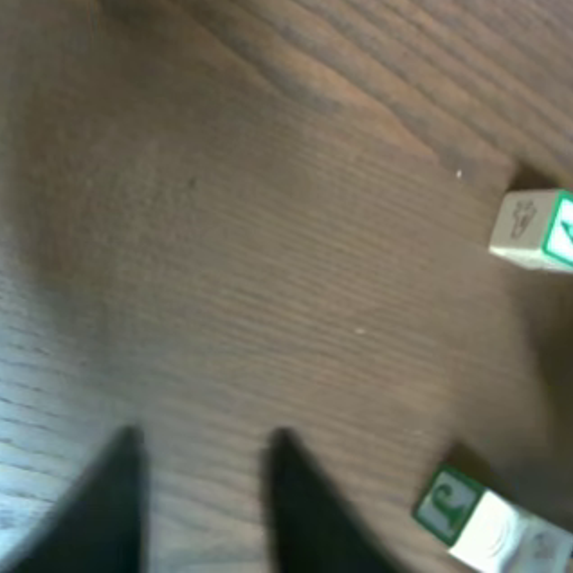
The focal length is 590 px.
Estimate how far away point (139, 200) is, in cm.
22.8
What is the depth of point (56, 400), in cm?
22.1
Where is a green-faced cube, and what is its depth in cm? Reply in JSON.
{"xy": [548, 229], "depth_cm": 25.0}
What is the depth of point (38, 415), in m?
0.22
